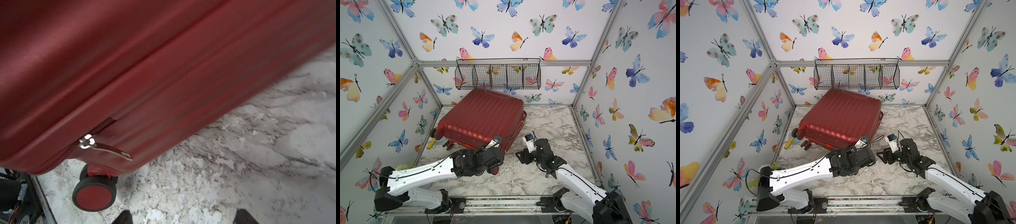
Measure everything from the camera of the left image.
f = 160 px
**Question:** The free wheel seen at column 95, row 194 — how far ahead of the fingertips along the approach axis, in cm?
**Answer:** Roughly 7.7 centimetres.

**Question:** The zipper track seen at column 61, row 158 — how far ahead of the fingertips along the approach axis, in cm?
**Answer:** Roughly 3.6 centimetres.

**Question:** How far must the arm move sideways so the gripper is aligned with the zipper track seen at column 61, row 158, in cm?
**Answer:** 9.2 centimetres left.

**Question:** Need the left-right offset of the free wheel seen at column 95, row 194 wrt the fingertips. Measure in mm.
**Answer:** 106 millimetres left.

